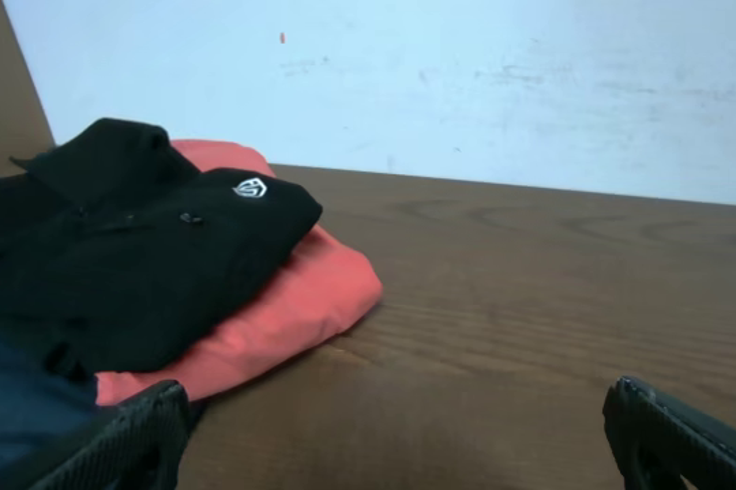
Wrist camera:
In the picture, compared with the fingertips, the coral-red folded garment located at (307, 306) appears higher.
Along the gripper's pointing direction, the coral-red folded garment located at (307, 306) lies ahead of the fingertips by 185 mm.
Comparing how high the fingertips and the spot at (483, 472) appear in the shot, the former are higher.
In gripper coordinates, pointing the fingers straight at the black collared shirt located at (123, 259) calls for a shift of 153 mm to the left and 42 mm down.
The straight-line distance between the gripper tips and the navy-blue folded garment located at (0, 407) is 240 mm.
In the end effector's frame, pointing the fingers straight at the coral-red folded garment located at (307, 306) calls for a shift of 64 mm to the left and 101 mm down.
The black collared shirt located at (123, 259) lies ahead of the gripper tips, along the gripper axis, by 144 mm.
